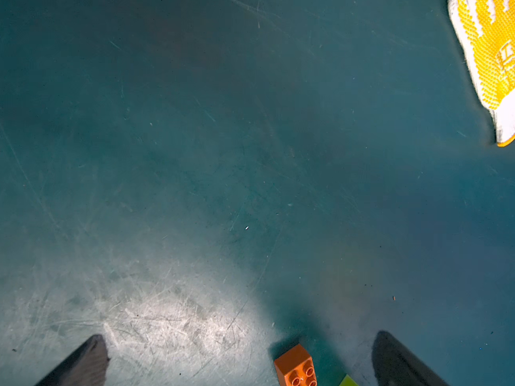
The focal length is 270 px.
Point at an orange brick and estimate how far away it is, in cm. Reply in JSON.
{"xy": [295, 368], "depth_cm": 24.3}
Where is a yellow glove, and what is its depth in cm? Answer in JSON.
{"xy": [493, 20], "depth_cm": 29.0}
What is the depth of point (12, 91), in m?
0.149
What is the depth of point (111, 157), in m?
0.174
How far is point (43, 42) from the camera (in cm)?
15.1
